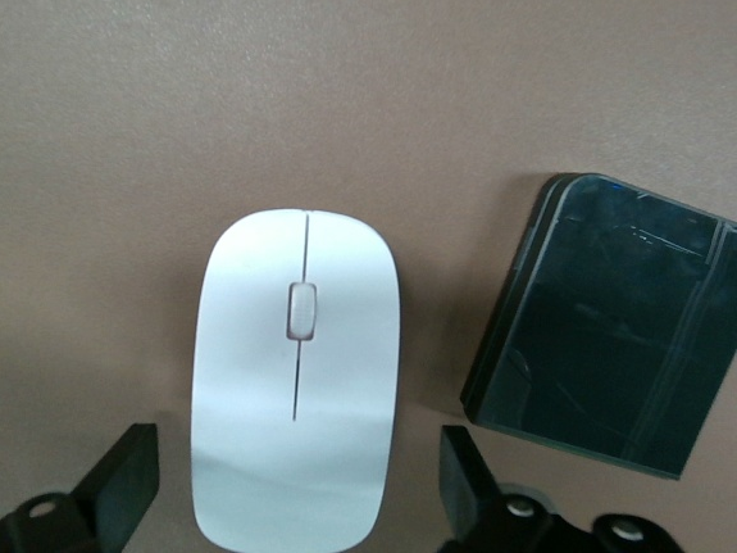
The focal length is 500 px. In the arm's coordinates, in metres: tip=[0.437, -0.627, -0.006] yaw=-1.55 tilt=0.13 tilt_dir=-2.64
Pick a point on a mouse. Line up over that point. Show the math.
Mouse: pixel (298, 380)
Spot straight below the gripper: (299, 438)
Gap right in the picture: about 0.001 m
Gap up in the picture: about 0.026 m
Picture right, in the arm's axes = (cos(yaw), sin(yaw)) = (cos(-1.55), sin(-1.55)) = (0.021, -1.000)
Picture up, in the arm's axes = (-sin(yaw), cos(yaw)) = (1.000, 0.021)
Move = gap right * picture right + gap up * picture up = 0.001 * (0.021, -1.000) + 0.026 * (1.000, 0.021) = (0.026, 0.000) m
Goal = tip + move = (0.437, -0.627) + (0.026, 0.000) = (0.463, -0.627) m
Distance to move = sqrt(0.026^2 + 0.000^2) = 0.026 m
Already lined up (within 0.02 m)? 0.026 >= 0.02, so no
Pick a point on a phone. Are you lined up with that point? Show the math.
Phone: pixel (609, 323)
Spot straight below the gripper: (299, 438)
Gap right in the picture: about 0.095 m
Gap up in the picture: about 0.040 m
Picture right, in the arm's axes = (cos(yaw), sin(yaw)) = (cos(-1.55), sin(-1.55)) = (0.021, -1.000)
Picture up, in the arm's axes = (-sin(yaw), cos(yaw)) = (1.000, 0.021)
Move = gap right * picture right + gap up * picture up = 0.095 * (0.021, -1.000) + 0.040 * (1.000, 0.021) = (0.042, -0.094) m
Goal = tip + move = (0.437, -0.627) + (0.042, -0.094) = (0.479, -0.721) m
Distance to move = sqrt(0.042^2 + (-0.094)^2) = 0.103 m
Lined up (within 0.02 m)? 0.103 >= 0.02, so no
